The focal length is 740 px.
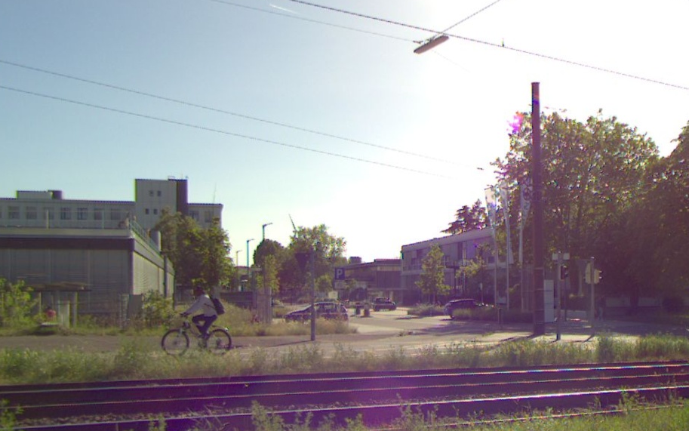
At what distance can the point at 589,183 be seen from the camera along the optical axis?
58297 millimetres

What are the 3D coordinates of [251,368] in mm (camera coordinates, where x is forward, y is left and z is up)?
(12576, 1509, -2456)

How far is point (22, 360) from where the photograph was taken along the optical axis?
11.9m

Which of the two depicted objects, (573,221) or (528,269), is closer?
(528,269)

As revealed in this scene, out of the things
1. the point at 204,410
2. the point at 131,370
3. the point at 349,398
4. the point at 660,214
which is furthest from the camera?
the point at 660,214

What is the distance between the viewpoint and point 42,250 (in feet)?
147

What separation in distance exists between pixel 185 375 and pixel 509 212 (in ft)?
170

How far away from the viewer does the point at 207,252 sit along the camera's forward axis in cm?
3281

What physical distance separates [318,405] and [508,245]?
4825 cm

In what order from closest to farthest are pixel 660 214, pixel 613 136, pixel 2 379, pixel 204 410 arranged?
1. pixel 204 410
2. pixel 2 379
3. pixel 660 214
4. pixel 613 136

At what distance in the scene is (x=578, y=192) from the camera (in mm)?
64818

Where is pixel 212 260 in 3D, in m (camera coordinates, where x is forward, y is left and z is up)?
(32.77, 5.48, -1.89)

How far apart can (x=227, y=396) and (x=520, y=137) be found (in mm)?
57424

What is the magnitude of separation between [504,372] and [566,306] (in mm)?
43706

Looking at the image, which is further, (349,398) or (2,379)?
(2,379)

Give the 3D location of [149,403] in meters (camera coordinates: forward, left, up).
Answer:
(9.55, 2.38, -2.26)

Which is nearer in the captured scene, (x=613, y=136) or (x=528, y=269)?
(x=528, y=269)

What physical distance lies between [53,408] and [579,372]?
8002mm

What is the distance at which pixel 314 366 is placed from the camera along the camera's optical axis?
508 inches

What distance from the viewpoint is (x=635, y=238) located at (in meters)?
45.8

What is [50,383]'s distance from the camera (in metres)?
11.3

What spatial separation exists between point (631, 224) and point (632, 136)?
17303mm

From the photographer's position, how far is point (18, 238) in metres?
44.7
